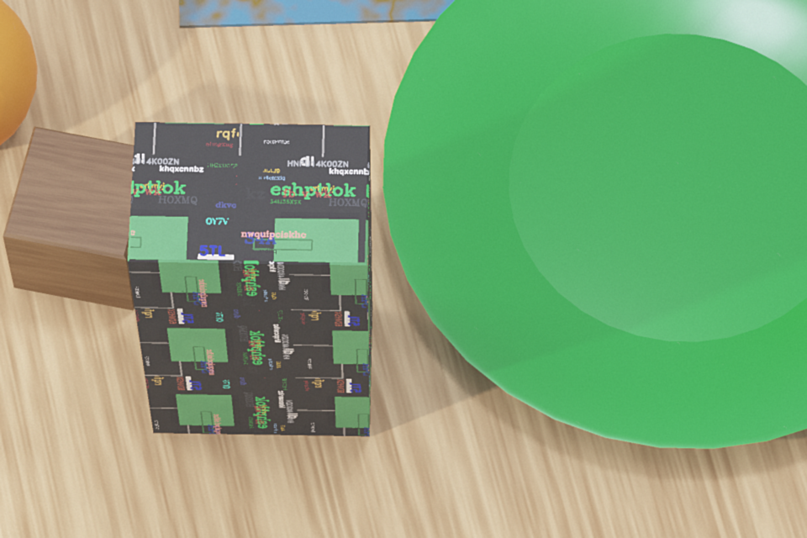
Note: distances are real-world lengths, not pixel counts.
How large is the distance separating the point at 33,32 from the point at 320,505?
268 millimetres

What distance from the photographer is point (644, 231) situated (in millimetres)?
1674

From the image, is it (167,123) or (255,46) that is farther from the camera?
(255,46)

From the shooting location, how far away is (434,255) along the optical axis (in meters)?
1.657

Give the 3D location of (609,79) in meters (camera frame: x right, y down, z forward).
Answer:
(0.093, -0.086, 1.707)

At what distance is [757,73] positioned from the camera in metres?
1.708

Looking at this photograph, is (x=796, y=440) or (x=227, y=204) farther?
(x=796, y=440)

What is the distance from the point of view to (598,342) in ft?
5.404

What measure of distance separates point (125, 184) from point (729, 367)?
27.3 centimetres

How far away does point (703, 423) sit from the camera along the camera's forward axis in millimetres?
1622

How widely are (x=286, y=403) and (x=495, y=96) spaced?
187mm

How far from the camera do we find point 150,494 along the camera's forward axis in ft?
5.336

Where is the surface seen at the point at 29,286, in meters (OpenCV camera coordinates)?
(-0.164, 0.008, 1.662)

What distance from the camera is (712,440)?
5.303ft

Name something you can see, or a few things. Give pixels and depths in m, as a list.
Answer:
- block (72, 218): 1.623 m

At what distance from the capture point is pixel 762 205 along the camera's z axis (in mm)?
1680

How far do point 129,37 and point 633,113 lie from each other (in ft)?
0.762
